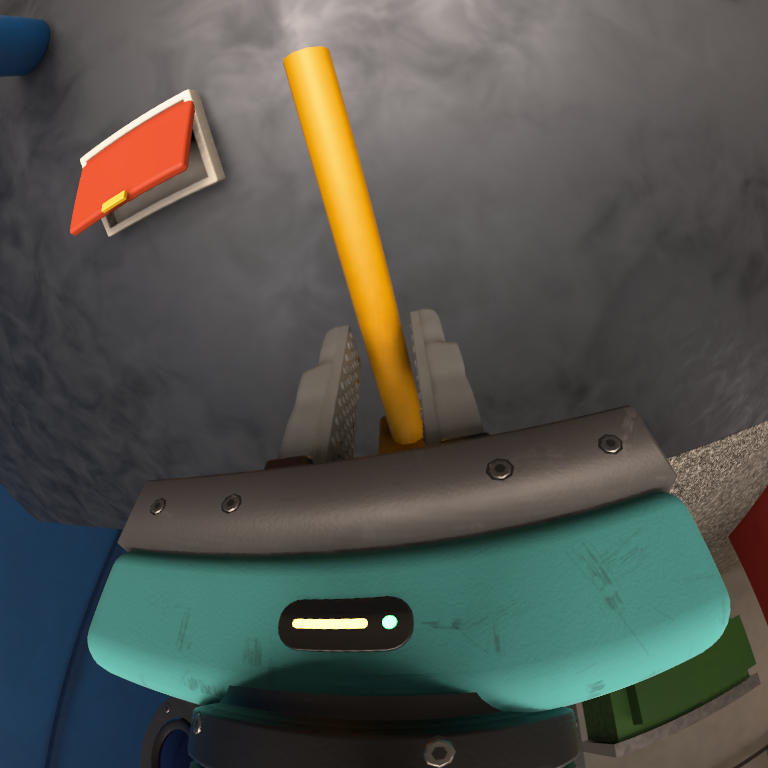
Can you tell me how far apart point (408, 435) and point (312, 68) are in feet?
0.482

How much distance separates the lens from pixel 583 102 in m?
0.195

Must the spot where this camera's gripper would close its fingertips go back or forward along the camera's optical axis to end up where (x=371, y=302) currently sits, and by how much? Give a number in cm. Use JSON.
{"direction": "back", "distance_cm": 2.3}

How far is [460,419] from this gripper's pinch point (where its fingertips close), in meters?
0.071

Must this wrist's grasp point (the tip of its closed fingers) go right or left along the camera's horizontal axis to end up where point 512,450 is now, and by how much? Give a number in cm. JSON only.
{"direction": "right", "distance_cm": 2.2}

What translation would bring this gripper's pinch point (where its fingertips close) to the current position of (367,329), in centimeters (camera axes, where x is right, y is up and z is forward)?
(-0.6, 0.1, -1.6)

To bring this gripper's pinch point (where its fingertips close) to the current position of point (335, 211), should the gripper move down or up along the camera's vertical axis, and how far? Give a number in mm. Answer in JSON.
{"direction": "up", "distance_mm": 38}

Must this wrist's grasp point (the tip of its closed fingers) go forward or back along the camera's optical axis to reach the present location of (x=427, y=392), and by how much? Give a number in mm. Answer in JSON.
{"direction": "back", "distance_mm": 51}

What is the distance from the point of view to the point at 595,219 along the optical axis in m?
0.253

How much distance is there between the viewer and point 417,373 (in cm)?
11.1

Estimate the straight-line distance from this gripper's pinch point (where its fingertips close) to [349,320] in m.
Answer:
0.169

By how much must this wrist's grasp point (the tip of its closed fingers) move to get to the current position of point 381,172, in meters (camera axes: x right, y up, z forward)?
(-0.002, 0.136, 0.089)

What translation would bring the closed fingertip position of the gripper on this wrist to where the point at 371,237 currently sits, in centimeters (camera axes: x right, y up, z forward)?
(-0.5, 3.0, -3.4)

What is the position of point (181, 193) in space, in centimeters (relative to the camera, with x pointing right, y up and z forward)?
(-15.4, 14.4, 22.6)

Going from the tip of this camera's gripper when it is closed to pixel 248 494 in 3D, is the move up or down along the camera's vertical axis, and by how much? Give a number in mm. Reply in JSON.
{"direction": "down", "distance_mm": 40}

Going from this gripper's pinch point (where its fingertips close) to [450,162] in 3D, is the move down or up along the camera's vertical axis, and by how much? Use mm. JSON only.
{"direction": "up", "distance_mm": 143}

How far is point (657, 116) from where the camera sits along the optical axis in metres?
0.189

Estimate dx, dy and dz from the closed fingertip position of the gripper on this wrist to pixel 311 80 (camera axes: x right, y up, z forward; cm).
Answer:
(-2.3, 7.5, -6.5)
